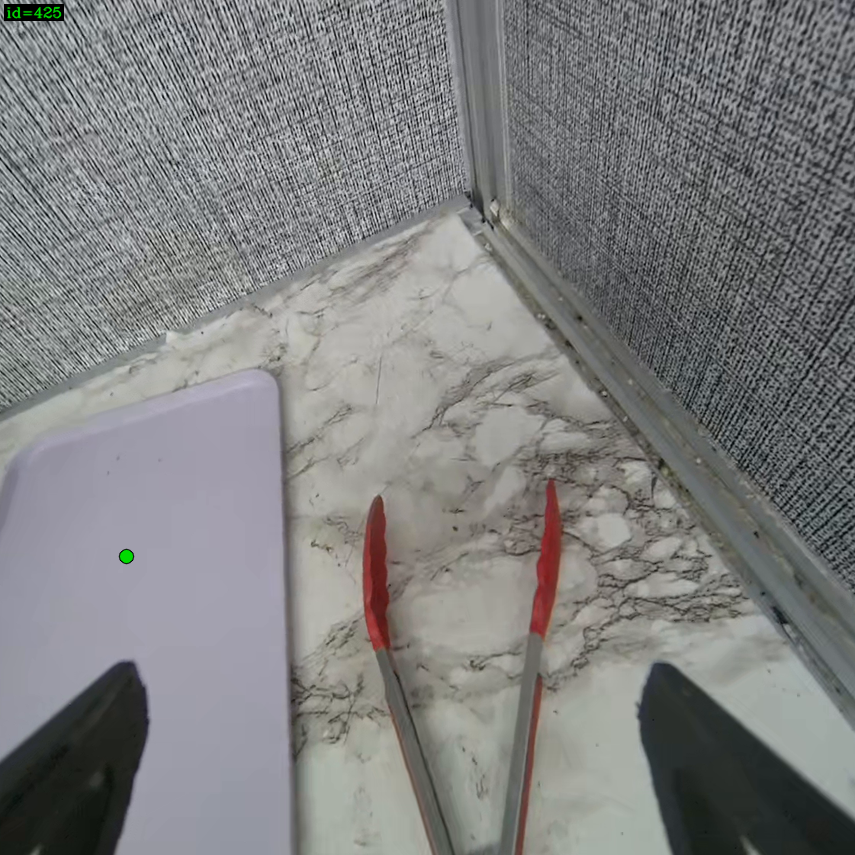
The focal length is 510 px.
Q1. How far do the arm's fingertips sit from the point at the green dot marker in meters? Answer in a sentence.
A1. I'd put it at 0.387 m.

